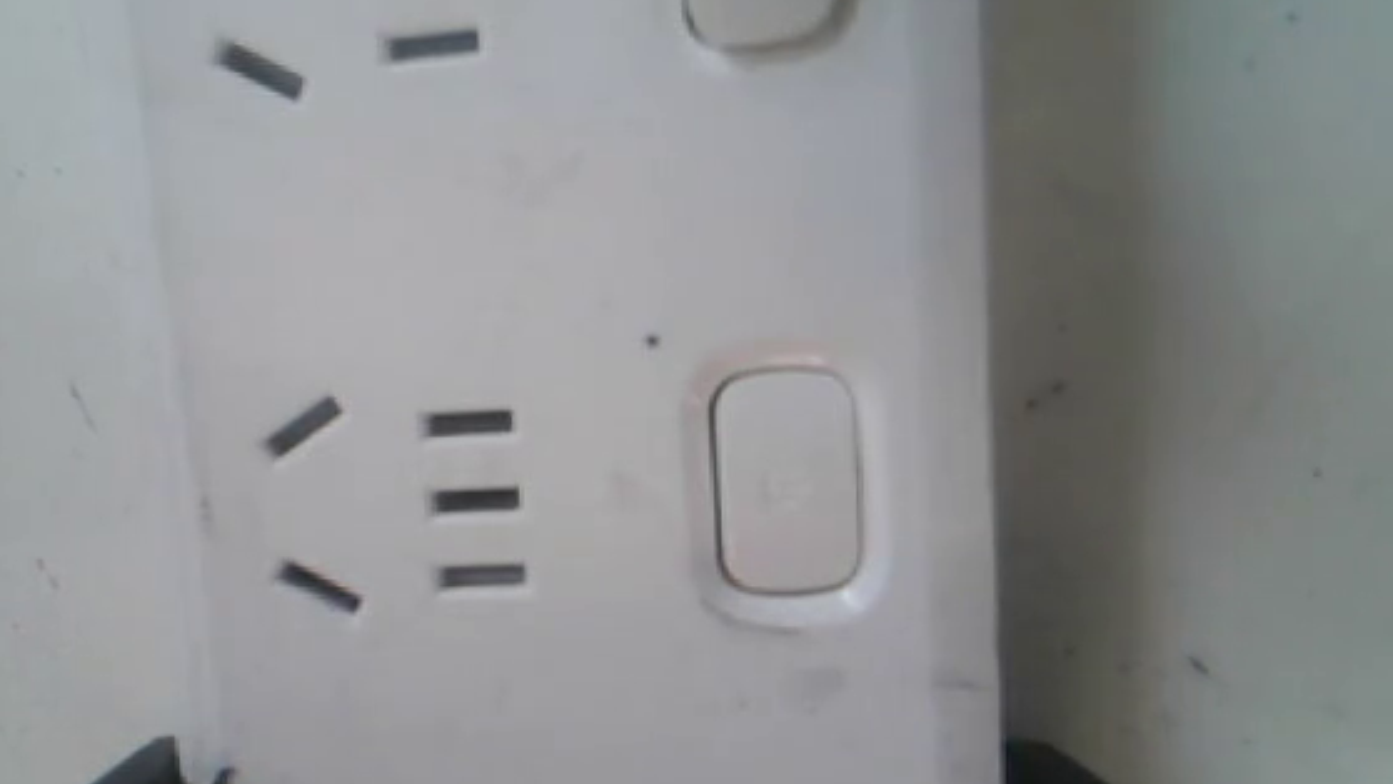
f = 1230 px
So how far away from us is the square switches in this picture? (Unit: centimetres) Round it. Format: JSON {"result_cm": 9}
